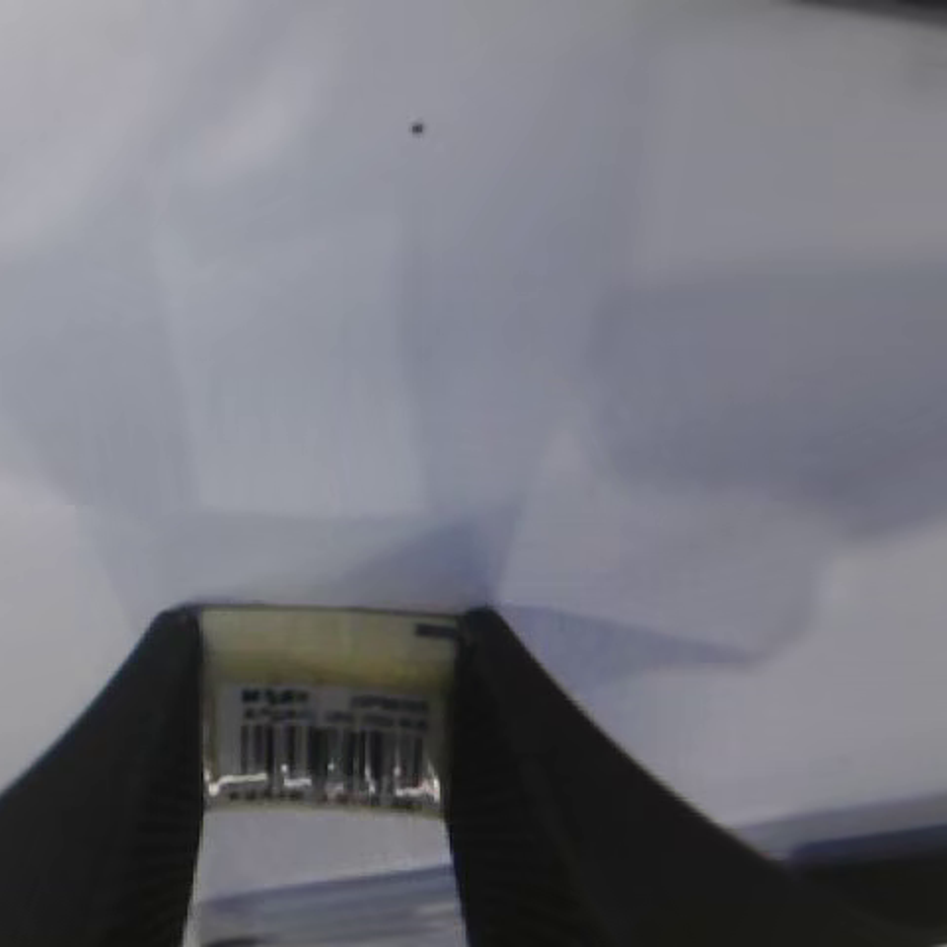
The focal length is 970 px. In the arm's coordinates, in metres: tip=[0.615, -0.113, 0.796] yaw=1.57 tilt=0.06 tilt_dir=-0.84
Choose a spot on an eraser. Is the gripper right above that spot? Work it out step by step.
Eraser: pixel (324, 742)
Where the gripper would land: (321, 638)
Gap right in the image: about 0.000 m
Gap up in the image: about -0.005 m
Image right, in the arm's axes = (cos(yaw), sin(yaw)) = (cos(1.57), sin(1.57)) = (0.001, 1.000)
Image up, in the arm's axes = (-sin(yaw), cos(yaw)) = (-1.000, 0.001)
Move = gap right * image right + gap up * image up = 0.000 * (0.001, 1.000) + (-0.005) * (-1.000, 0.001) = (0.005, 0.000) m
Goal = tip + move = (0.615, -0.113) + (0.005, 0.000) = (0.620, -0.113) m
Distance to move = sqrt(0.005^2 + 0.000^2) = 0.005 m
Lined up (within 0.02 m)? 0.005 < 0.02, so yes
